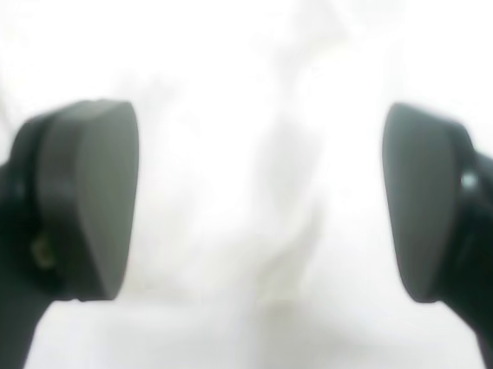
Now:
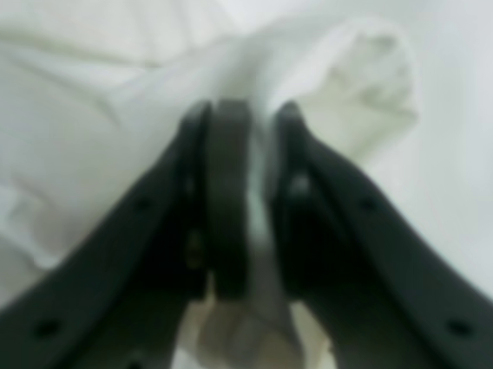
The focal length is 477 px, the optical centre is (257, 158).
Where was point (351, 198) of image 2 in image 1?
on the gripper
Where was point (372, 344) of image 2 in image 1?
on the gripper
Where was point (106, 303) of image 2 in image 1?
on the gripper
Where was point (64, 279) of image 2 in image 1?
on the gripper
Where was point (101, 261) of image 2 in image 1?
on the gripper
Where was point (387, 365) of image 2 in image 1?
on the gripper
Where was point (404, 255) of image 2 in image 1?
on the gripper
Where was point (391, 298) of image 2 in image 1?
on the gripper
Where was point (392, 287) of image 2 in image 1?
on the gripper
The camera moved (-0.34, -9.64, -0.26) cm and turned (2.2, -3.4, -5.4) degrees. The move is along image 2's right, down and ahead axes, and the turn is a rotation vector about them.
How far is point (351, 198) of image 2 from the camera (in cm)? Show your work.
Same point in image 1: it moves with the camera, so can't triangulate
Estimated depth ≈ 8.5 cm
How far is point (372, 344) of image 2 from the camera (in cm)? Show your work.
Same point in image 1: it moves with the camera, so can't triangulate
Estimated depth ≈ 7.2 cm
